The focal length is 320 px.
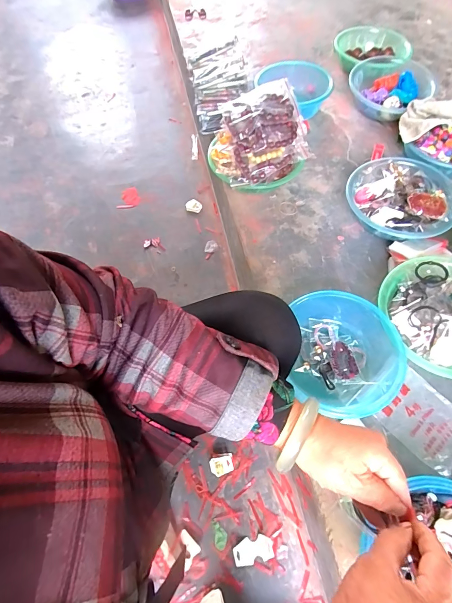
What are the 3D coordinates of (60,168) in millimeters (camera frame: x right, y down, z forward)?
(-601, -483, 1173)

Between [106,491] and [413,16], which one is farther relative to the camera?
[413,16]

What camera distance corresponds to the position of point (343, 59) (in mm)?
1038

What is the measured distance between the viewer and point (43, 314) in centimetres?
20.6

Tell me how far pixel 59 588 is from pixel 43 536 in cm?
3.2

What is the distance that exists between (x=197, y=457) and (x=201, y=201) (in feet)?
2.53

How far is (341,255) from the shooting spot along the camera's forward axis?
740mm

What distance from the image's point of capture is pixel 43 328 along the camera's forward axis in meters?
0.21

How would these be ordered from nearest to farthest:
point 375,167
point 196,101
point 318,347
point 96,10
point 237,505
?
1. point 318,347
2. point 237,505
3. point 375,167
4. point 196,101
5. point 96,10

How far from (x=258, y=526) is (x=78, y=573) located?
579 mm

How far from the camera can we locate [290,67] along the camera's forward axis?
952mm

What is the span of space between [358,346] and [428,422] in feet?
0.57

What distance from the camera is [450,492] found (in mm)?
468

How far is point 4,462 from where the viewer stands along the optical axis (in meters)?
0.17

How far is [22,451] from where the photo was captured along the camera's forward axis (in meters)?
0.18

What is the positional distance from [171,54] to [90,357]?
1.64 metres

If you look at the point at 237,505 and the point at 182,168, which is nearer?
the point at 237,505

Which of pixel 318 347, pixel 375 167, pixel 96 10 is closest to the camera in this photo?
pixel 318 347

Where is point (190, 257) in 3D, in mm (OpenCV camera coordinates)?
(-106, -130, 968)

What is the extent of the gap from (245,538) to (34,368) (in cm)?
63.6

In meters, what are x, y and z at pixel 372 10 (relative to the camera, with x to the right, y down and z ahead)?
(0.589, -1.170, 1.304)

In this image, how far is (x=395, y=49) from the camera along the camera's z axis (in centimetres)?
102.6

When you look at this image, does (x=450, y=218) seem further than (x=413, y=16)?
No
